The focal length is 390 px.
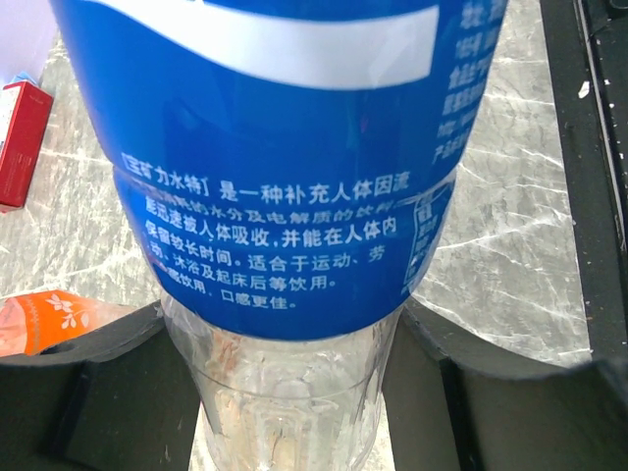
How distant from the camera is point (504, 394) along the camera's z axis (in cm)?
5.3

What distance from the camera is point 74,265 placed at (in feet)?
1.49

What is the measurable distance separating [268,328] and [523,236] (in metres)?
0.27

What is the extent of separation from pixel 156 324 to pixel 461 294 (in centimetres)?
23.9

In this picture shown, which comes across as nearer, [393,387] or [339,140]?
[339,140]

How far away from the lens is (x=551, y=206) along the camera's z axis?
275 millimetres

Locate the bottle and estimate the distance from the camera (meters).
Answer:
(285, 196), 0.049 meters

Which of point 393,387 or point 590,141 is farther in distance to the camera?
point 590,141

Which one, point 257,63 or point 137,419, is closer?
point 257,63

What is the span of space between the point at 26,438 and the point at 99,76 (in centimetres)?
4.9

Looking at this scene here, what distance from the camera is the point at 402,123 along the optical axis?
0.05 meters

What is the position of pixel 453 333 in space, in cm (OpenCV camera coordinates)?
(3.3, 2.2, 8.9)

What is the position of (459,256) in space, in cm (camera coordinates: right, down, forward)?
(11.1, 1.4, 28.9)

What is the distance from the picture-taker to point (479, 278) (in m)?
0.28

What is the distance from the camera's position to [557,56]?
311mm

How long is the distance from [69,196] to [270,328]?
542mm

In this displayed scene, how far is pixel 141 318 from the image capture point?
97 millimetres

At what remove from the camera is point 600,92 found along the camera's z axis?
0.948 feet
